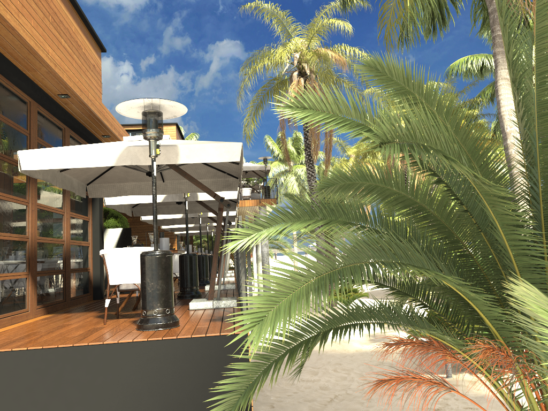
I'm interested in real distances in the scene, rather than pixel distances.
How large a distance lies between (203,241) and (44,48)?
109 ft

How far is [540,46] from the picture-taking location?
2.96m

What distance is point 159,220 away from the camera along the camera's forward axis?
14.1m

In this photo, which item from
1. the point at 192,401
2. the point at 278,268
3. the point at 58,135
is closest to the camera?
the point at 278,268

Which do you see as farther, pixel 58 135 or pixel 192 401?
pixel 58 135

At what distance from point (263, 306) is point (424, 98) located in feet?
9.24

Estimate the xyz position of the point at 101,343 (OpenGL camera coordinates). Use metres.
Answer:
(-1.39, -1.18, -3.83)

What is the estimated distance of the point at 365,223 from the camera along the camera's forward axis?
4093 mm

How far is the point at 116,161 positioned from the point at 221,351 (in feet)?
7.88

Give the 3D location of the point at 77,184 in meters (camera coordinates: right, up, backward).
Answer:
(-2.89, 0.17, -6.99)

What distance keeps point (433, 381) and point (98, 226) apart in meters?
6.66

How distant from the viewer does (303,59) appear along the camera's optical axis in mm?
20367

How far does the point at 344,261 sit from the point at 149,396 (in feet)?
6.80

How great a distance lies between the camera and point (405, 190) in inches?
188

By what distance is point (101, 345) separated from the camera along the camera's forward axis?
384 cm

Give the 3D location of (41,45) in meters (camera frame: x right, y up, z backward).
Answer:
(-2.62, 1.71, -5.36)

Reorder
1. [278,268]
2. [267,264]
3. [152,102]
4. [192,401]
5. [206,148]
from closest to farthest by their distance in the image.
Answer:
[278,268]
[192,401]
[152,102]
[206,148]
[267,264]

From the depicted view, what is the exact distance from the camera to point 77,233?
312 inches

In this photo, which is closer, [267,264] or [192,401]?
[192,401]

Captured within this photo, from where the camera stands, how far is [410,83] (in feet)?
14.9

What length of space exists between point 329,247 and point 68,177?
4865 mm

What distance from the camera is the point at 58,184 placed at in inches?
244

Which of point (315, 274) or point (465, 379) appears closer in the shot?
point (315, 274)
